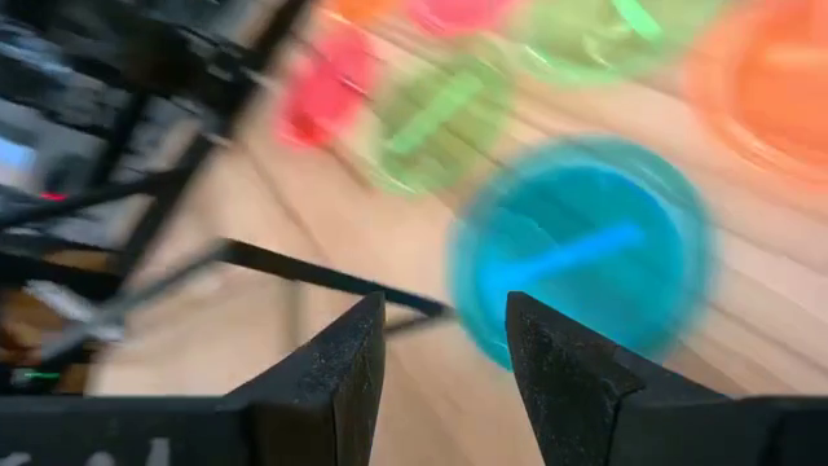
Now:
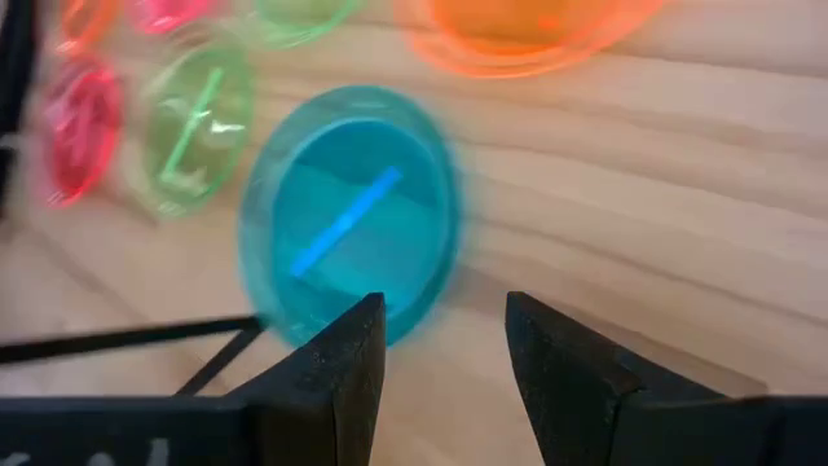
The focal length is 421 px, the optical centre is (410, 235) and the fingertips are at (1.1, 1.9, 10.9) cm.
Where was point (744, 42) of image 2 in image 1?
out of view
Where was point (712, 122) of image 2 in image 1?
out of view
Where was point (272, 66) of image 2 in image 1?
[535, 94]
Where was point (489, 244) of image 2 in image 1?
[715, 332]
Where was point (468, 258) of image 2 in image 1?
[689, 337]
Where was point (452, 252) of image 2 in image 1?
[676, 326]
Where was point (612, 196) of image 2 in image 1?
out of view
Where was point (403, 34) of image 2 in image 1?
[687, 107]
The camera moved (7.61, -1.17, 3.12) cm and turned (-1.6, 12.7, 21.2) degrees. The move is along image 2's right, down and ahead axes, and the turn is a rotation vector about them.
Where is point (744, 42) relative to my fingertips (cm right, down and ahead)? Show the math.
Match in image 1: out of view, so can't triangulate
Depth ≈ 17.1 cm
Right of the camera ≈ 13.8 cm
Down from the camera ≈ -8.0 cm
From the fingertips = (right, down, depth) - fingertips = (13.8, -8.0, 17.1) - (1.1, 1.9, 10.9) = (12.7, -9.9, 6.2) cm
If I closed now, would that point be between the fingertips? no
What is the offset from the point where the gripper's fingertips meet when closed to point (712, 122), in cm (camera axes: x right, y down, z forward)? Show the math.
Match in image 1: out of view, so can't triangulate
Depth ≈ 17.3 cm
Right of the camera ≈ 12.6 cm
Down from the camera ≈ -4.7 cm
From the fingertips = (right, down, depth) - fingertips = (12.6, -4.7, 17.3) - (1.1, 1.9, 10.9) = (11.5, -6.6, 6.4) cm
If I closed now, would that point be between the fingertips? no
